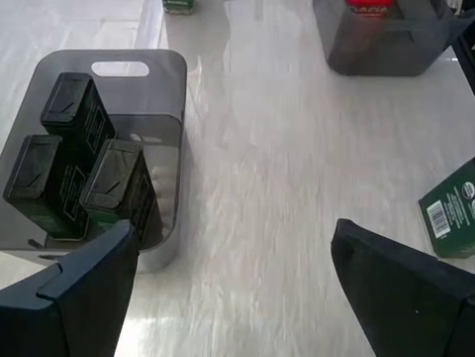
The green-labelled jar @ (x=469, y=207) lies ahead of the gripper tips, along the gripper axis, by 13.1 centimeters.
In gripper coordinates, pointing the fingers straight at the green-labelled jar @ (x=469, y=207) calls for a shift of 19.7 centimeters right and 4.8 centimeters down.
